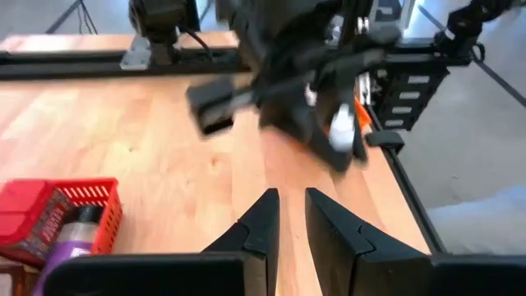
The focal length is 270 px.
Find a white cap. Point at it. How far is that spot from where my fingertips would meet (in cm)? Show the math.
Where the fingertips would meet: at (289, 197), depth ≈ 11.0 cm
White cap: at (342, 124), depth ≈ 19.5 cm
Ahead = object depth - fingertip depth = 19.5 - 11.0 = 8.5 cm
Right of the fingertips ≈ 4.7 cm
Down from the fingertips ≈ -3.8 cm
Total distance = √(ahead² + right² + down²) = √(8.5² + 4.7² + (-3.8)²) = 10.4 cm
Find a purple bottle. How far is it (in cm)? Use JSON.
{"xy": [76, 238], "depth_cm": 26.4}
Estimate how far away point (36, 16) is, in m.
2.49
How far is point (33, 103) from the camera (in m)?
0.47
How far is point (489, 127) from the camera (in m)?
1.67
